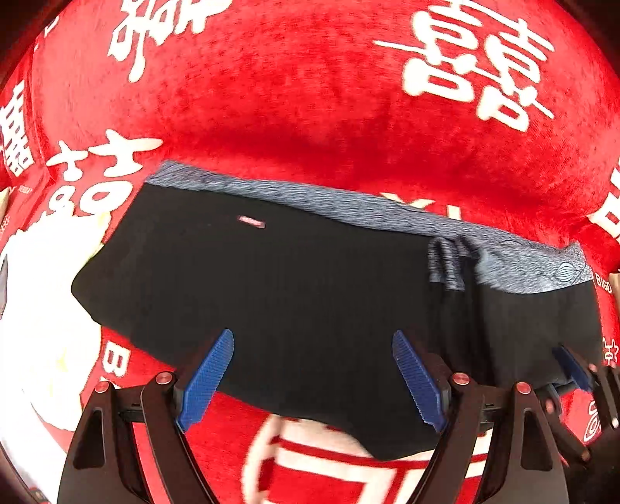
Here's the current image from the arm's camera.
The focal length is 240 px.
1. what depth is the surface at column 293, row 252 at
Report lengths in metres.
about 0.199 m
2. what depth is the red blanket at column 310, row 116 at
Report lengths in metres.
about 0.207 m
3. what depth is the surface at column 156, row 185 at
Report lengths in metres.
about 0.236 m
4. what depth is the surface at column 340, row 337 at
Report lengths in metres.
about 0.171 m
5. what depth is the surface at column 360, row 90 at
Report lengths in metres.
about 0.169 m
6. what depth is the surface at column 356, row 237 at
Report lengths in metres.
about 0.203 m
